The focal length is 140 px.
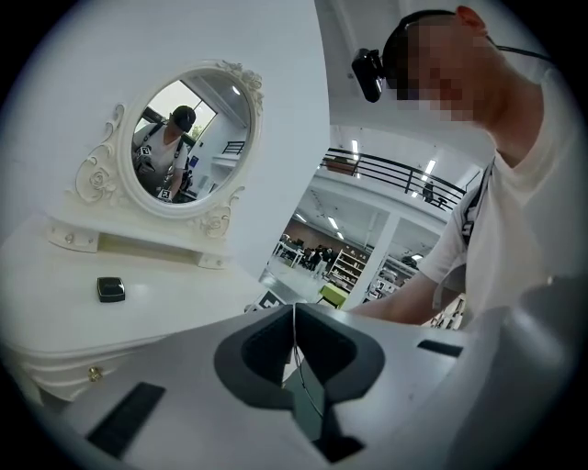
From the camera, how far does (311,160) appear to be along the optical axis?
1.061 m

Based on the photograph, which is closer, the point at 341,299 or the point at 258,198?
the point at 258,198

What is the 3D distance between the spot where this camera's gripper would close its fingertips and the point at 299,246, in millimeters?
5489

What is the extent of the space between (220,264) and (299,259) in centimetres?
505.0

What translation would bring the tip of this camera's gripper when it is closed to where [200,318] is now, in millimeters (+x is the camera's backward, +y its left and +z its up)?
(-190, 256, -169)

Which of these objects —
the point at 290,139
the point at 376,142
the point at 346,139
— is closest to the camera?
the point at 290,139

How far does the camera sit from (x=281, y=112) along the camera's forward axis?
60.5cm

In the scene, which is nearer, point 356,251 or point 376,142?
point 376,142

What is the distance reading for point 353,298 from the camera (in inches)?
92.27

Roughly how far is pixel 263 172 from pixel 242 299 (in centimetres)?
64.5

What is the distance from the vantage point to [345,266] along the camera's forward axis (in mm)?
5084

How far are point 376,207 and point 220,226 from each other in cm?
273.8

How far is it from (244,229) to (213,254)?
283mm

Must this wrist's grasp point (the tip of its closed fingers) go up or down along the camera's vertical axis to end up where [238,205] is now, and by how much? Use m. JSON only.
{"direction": "up", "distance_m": 0.212}

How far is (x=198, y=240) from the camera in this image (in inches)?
22.96

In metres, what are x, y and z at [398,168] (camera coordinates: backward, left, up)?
(-2.602, -2.449, 1.566)

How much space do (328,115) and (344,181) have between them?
196.9 centimetres

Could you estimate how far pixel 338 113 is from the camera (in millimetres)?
3196

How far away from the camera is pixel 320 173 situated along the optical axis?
303.6 cm

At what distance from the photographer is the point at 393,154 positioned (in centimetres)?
353.3

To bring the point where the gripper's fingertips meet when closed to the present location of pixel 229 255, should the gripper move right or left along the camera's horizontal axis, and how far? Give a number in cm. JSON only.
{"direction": "left", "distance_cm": 31.3}

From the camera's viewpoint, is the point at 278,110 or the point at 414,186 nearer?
the point at 278,110

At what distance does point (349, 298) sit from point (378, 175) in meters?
2.723

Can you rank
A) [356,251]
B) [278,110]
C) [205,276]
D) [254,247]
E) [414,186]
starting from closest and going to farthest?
1. [205,276]
2. [278,110]
3. [254,247]
4. [414,186]
5. [356,251]

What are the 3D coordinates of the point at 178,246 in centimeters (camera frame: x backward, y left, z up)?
(-41.7, 41.2, -4.0)

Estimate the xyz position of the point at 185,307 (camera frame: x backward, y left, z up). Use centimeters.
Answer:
(-29.5, 29.3, -19.8)

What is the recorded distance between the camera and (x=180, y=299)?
30.9 cm
